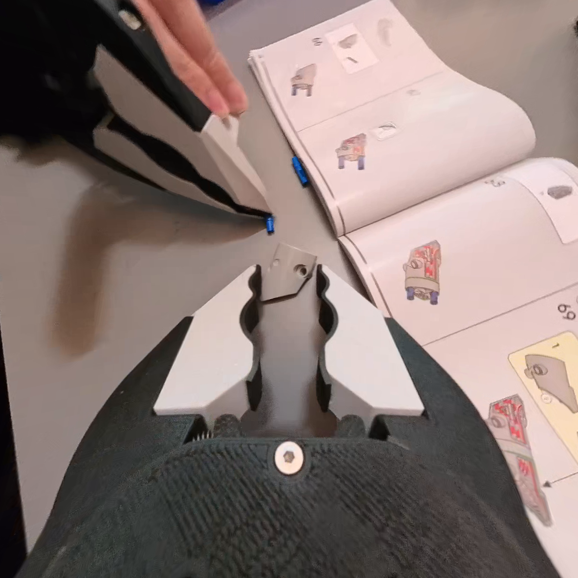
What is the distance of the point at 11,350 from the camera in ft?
0.581

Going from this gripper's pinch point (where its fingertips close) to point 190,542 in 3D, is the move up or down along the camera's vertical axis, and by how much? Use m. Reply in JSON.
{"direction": "down", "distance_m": 0.056}

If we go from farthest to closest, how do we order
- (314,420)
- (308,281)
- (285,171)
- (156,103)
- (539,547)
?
(285,171)
(308,281)
(314,420)
(156,103)
(539,547)

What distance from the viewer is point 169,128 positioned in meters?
0.113

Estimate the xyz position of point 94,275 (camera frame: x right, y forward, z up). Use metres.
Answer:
(-0.147, 0.183, 0.010)

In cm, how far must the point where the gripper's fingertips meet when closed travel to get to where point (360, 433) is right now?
10.9

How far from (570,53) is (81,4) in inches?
11.16

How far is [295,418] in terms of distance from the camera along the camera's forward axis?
0.136 metres

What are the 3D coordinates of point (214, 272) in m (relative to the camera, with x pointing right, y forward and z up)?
(-0.051, 0.167, 0.011)

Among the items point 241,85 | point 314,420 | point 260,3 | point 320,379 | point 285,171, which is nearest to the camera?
point 320,379

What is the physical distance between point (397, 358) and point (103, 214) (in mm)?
235

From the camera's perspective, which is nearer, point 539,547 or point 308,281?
point 539,547

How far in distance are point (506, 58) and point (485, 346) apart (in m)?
0.207

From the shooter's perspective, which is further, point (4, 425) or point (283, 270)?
point (4, 425)

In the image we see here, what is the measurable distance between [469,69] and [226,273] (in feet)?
0.752

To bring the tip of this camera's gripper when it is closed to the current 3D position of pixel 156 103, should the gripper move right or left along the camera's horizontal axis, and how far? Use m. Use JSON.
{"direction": "left", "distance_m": 0.057}

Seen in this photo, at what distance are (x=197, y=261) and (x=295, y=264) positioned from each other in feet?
0.240

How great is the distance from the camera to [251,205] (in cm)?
15.3

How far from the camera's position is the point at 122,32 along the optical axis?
0.274 ft

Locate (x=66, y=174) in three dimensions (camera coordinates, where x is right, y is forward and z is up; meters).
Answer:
(-0.198, 0.215, 0.102)

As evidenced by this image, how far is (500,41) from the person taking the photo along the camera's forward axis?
17.8cm

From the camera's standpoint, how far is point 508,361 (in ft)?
0.410

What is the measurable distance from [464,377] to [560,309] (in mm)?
60

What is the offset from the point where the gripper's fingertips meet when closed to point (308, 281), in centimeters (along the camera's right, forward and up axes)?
(1.2, 0.2, -0.9)

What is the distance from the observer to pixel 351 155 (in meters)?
0.158

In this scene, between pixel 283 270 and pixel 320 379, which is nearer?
pixel 320 379

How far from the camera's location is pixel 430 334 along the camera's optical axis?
129 mm
